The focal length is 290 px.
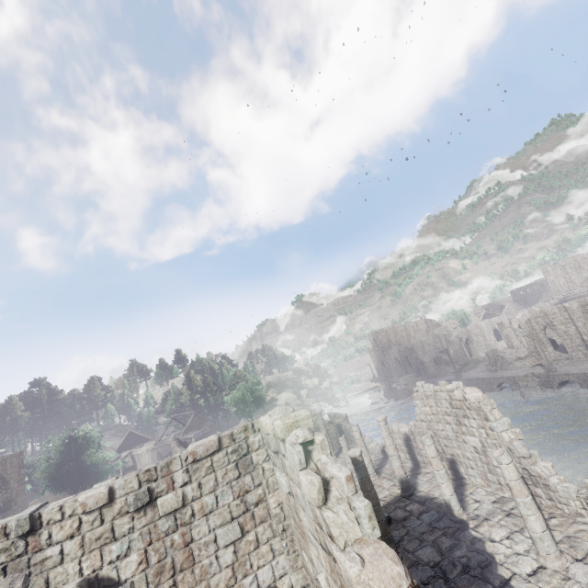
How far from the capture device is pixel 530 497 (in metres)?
9.30

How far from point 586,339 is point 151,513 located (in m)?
45.2

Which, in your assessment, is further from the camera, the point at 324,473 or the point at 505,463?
the point at 505,463

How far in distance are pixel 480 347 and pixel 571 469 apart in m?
45.4

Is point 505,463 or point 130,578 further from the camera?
point 505,463

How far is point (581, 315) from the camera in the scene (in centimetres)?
3334

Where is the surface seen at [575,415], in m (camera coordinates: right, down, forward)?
(24.57, 10.62, 25.66)

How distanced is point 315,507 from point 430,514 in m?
11.8

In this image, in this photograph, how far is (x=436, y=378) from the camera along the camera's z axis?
181 ft

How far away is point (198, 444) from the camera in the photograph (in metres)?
7.82

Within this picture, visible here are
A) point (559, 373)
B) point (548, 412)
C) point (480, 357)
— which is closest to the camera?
point (548, 412)

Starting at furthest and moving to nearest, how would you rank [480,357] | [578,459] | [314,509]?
[480,357], [578,459], [314,509]

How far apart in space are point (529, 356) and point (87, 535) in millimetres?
50216

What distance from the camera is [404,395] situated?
191 ft

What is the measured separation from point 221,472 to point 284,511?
1896 mm

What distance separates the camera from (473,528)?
11.5m

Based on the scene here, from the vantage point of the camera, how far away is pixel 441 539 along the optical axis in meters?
11.5

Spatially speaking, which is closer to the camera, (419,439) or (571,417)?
(419,439)

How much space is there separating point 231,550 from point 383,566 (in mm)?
5211

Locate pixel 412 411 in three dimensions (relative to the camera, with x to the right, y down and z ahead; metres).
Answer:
(18.16, 17.88, 44.88)

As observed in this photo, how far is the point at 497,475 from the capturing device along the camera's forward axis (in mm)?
13094

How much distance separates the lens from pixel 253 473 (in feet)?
26.3

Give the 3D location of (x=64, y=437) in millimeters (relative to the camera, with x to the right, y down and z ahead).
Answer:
(-27630, 17331, 35438)
